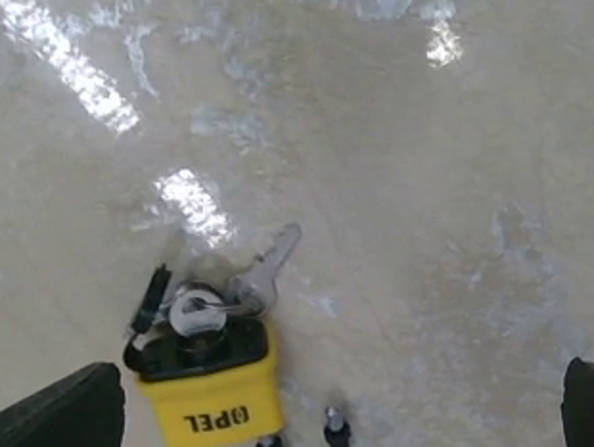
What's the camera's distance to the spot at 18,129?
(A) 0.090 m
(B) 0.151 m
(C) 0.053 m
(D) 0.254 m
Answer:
D
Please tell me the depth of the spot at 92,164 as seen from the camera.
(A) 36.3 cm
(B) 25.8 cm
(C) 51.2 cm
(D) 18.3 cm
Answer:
B
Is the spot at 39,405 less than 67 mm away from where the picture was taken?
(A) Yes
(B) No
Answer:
B
